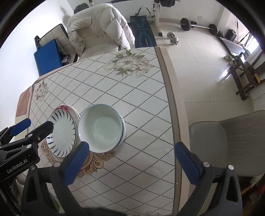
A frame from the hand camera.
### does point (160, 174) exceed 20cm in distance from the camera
Yes.

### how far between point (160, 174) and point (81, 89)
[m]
Around 0.414m, point to point.

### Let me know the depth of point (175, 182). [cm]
About 24.9cm from the camera.

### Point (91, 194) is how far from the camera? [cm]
Point (91, 194) sits about 27.1cm away.

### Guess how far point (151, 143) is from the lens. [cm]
Approximately 29.0cm.

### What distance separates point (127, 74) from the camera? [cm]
Looks like 35.1cm.

